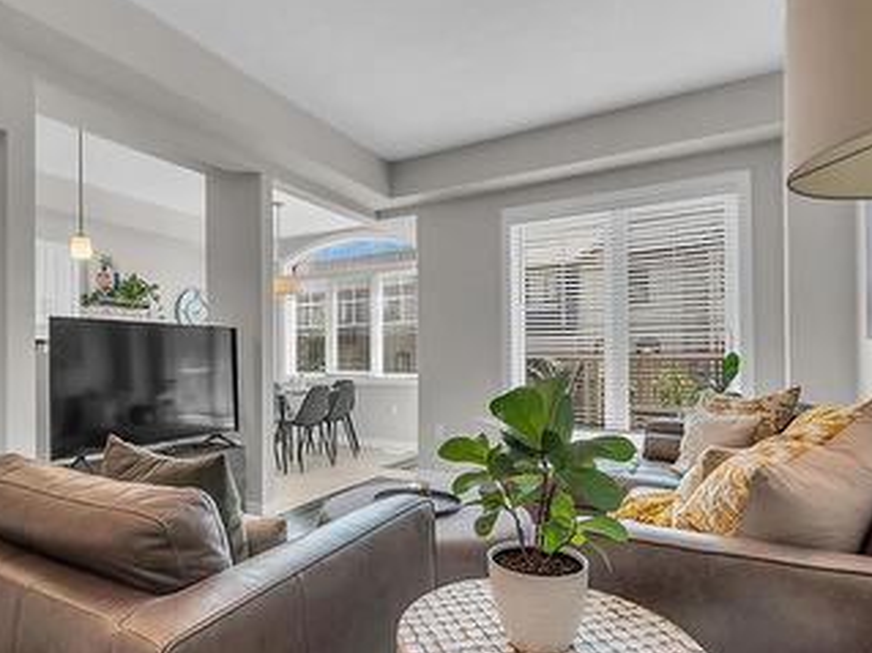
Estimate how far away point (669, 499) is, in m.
1.793
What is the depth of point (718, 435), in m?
2.649
